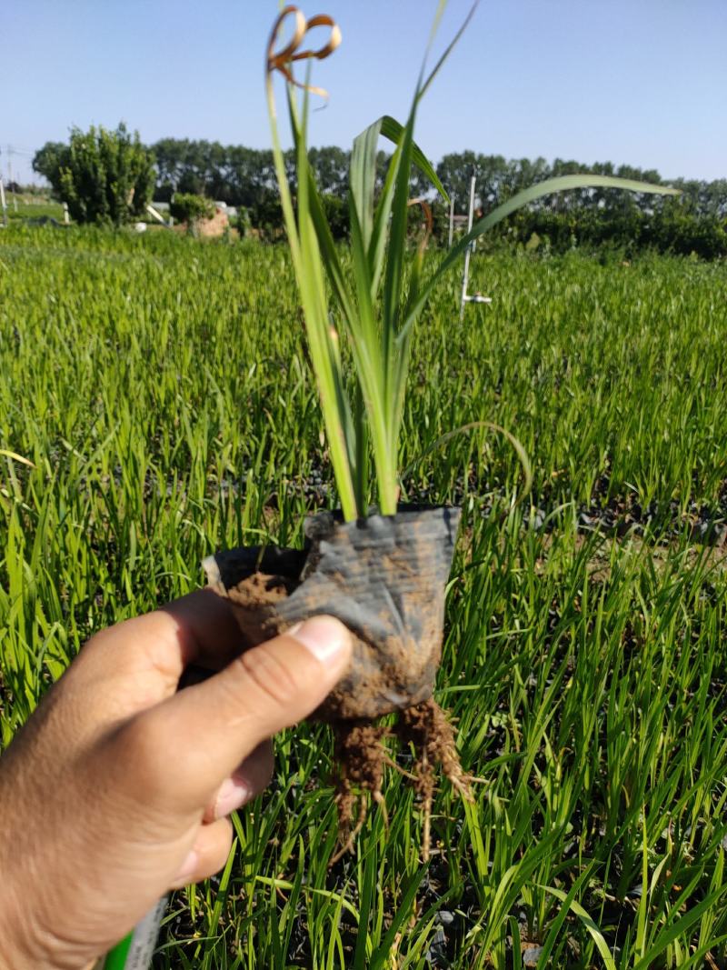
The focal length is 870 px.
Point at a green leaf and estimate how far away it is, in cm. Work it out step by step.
Location: (520, 204)
Opposite edges: (402, 330), (669, 186)
Size in the image = √((669 - 402)² + (330 - 186)²) = 303 px
Physical size ≈ 10.0 cm
Distance from the camera = focal length · physical size / size in the image = 870 · 10.0 / 303 = 28.7 cm
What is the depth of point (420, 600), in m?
0.289
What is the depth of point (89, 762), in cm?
25.7
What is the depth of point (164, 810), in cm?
26.1
